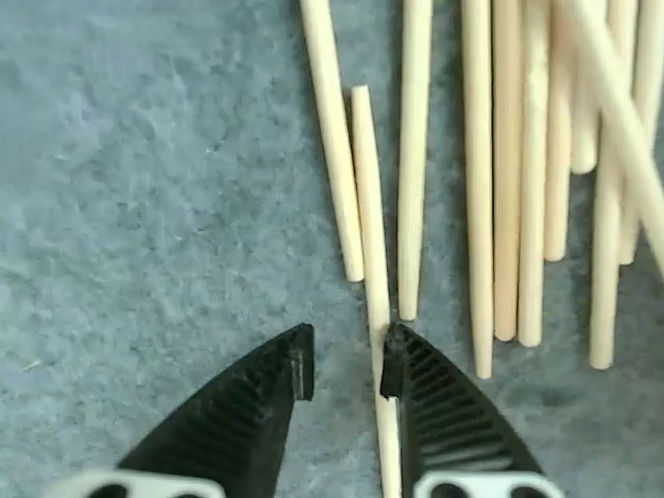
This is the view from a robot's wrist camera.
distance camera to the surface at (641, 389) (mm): 131
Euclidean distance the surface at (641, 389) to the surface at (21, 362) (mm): 171
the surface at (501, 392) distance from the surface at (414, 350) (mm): 38
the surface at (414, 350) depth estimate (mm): 111
